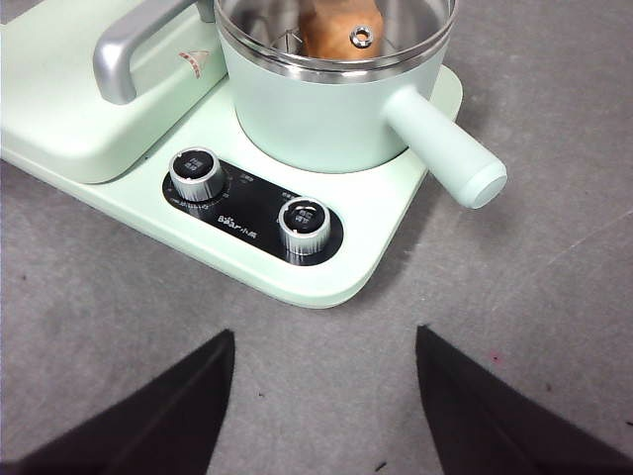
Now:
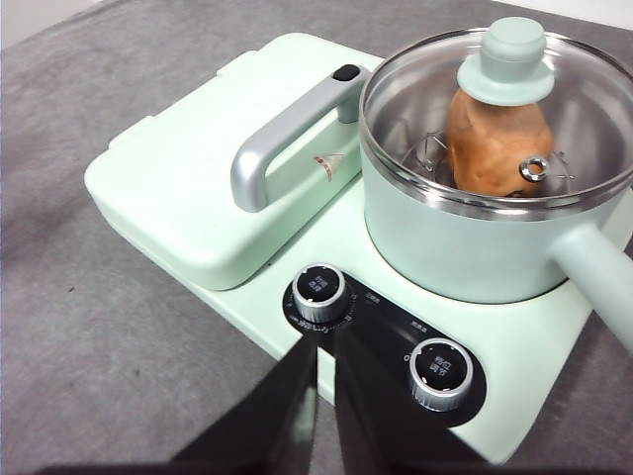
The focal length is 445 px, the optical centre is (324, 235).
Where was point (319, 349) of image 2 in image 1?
[201, 222]
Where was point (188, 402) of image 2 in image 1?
[81, 295]
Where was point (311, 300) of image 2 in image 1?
[188, 178]
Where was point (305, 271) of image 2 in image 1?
[180, 155]
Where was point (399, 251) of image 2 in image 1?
[265, 132]
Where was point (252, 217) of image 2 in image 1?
[122, 108]
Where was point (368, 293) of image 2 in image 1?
[243, 174]
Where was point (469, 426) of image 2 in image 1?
[331, 261]
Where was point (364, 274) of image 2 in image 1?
[238, 159]
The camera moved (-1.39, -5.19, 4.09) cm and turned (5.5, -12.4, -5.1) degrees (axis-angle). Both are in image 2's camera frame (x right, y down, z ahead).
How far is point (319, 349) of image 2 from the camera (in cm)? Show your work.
In image 1: (201, 222)
Lens distortion: small
Without the rotation = (201, 222) rotated by (-5.5, 12.4, 5.1) degrees = (300, 258)
Disparity in y = 258 − 349 = -91 px
Pixels from centre = 258 − 235 = 23 px
Depth = (focal length × move down − pixels from centre × move ahead) ÷ disparity = (445 × (-5.19) − 23 × 4.09) ÷ (-91) = (-2309.55 − 94.07) ÷ (-91) = -2403.62 ÷ (-91) = 26.4 cm
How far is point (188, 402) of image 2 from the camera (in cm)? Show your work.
In image 1: (81, 295)
Lens distortion: small
Without the rotation = (81, 295) rotated by (-5.5, 12.4, 5.1) degrees = (186, 316)
Disparity in y = 316 − 402 = -86 px
Pixels from centre = 316 − 235 = 81 px
Depth = (focal length × move down − pixels from centre × move ahead) ÷ disparity = (445 × (-5.19) − 81 × 4.09) ÷ (-86) = (-2309.55 − 331.29) ÷ (-86) = -2640.84 ÷ (-86) = 30.7 cm
